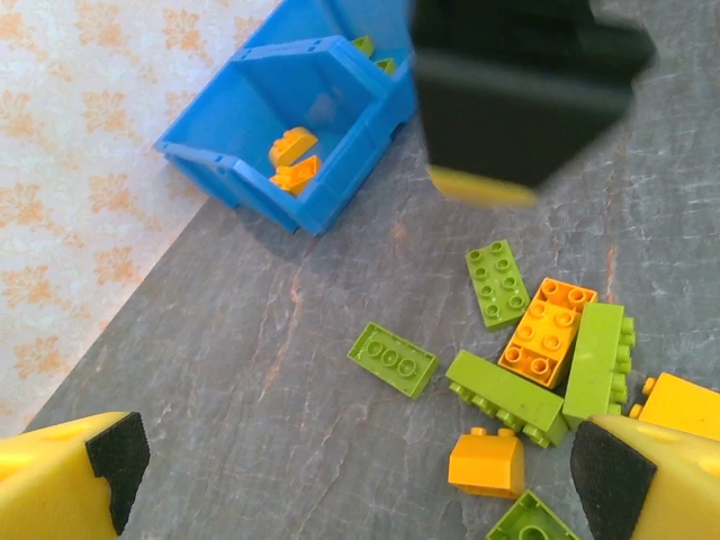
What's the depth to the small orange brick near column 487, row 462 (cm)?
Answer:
22.3 centimetres
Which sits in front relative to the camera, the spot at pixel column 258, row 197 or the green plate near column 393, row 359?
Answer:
the green plate near column 393, row 359
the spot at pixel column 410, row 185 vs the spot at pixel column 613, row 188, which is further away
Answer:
the spot at pixel column 410, row 185
